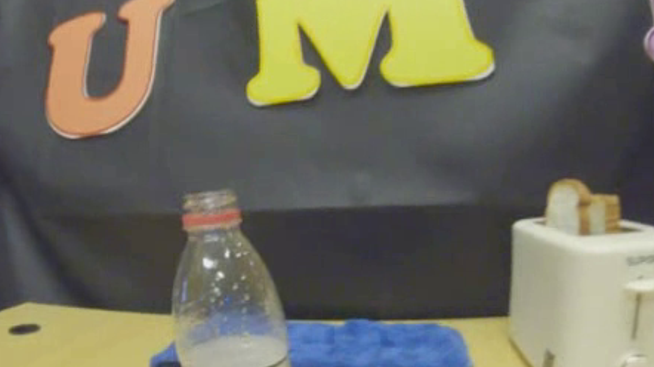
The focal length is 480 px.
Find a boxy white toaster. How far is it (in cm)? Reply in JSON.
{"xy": [592, 281], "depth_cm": 33.2}
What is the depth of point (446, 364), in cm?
45.2
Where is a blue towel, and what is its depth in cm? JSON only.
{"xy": [355, 355], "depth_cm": 50.1}
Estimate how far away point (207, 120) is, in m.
0.726
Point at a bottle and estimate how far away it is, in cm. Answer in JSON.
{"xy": [231, 318], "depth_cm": 23.2}
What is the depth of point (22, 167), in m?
0.942
